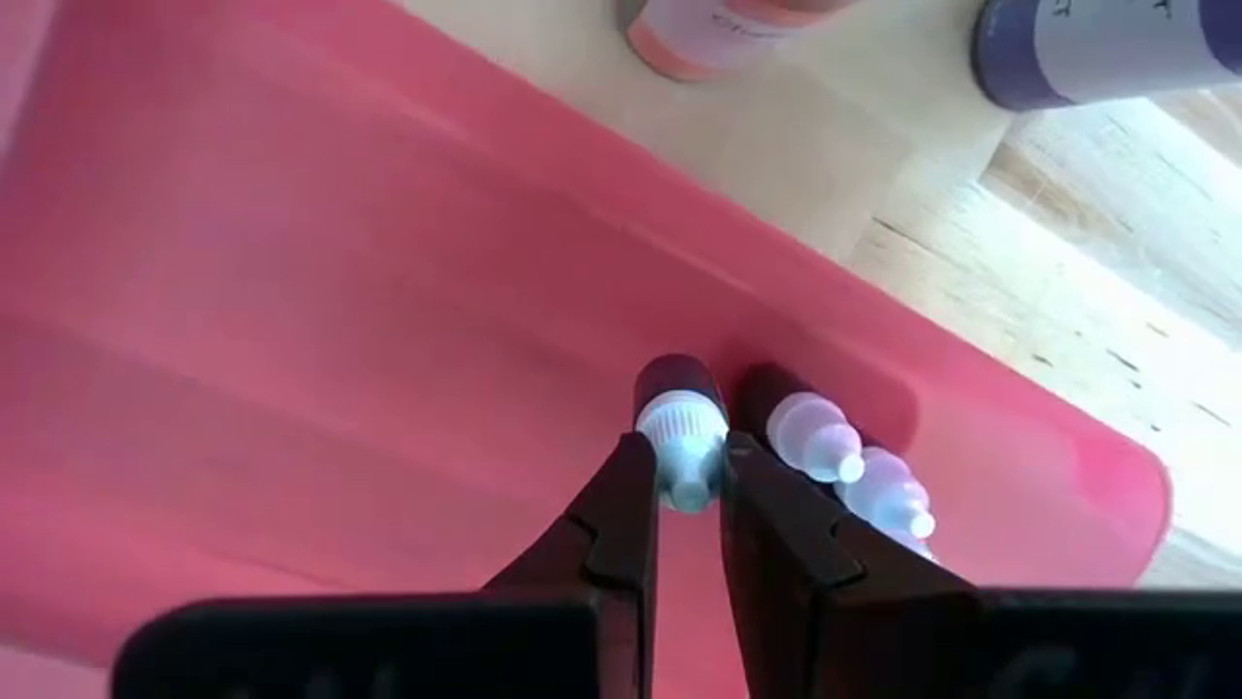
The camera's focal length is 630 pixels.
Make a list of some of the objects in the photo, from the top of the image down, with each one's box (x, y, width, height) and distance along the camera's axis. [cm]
purple paint bottle: [972, 0, 270, 111]; 14.5 cm
red plastic tray: [0, 0, 1170, 697]; 14.9 cm

